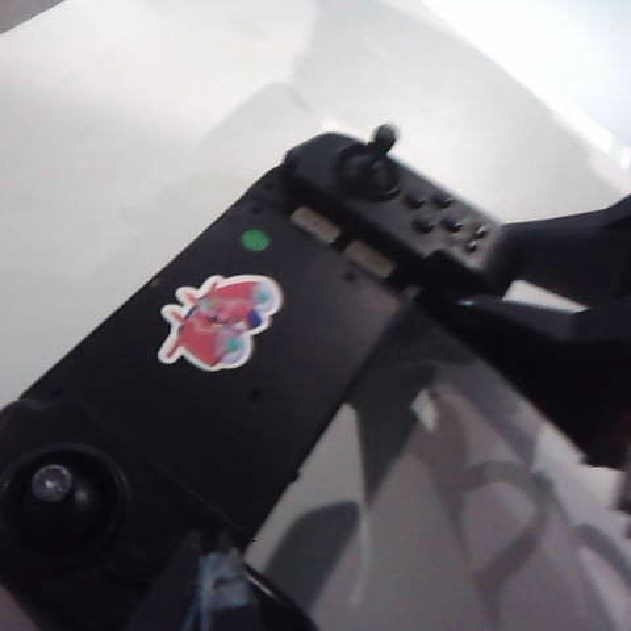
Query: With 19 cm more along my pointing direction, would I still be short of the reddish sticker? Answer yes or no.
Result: no
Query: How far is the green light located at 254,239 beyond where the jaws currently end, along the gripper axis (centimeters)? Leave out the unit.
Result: 15
